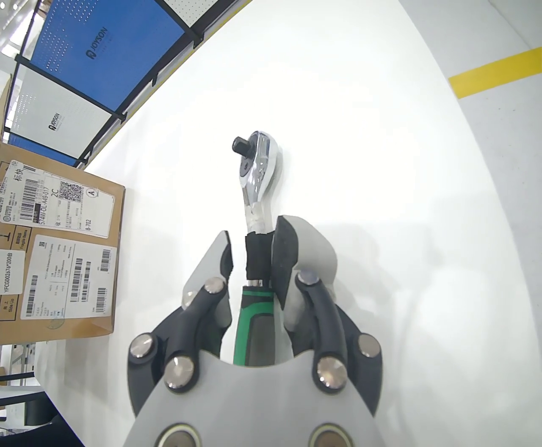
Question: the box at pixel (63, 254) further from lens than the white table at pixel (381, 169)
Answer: Yes

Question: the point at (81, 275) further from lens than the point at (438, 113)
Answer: Yes

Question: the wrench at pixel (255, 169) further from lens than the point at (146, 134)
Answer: No

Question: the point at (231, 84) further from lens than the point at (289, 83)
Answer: Yes

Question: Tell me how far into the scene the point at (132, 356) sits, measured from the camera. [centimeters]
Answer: Approximately 6.6cm

